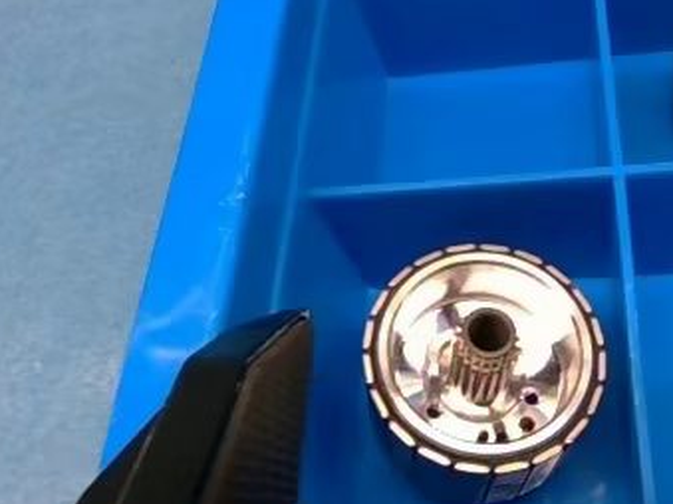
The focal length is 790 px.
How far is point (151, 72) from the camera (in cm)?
21.6
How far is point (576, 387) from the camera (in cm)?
12.8
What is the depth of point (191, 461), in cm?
6.9
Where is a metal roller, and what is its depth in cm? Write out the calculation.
Position in the image: (485, 344)
Endpoints: (484, 245), (484, 503)
Size in the image = 503 - 245 = 258 px
True size ~ 4.4 cm
Distance from the camera = focal length * true size / size in the image = 790 * 4.4 / 258 = 13.5 cm
